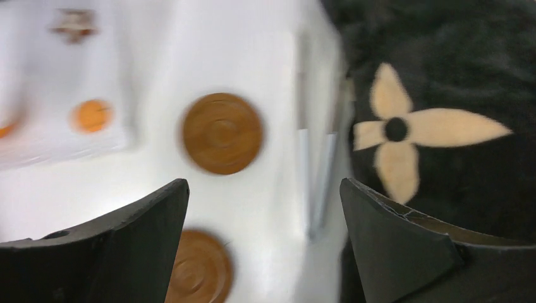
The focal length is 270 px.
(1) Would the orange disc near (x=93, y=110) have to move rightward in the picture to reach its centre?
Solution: Yes.
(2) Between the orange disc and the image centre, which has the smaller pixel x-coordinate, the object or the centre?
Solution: The object.
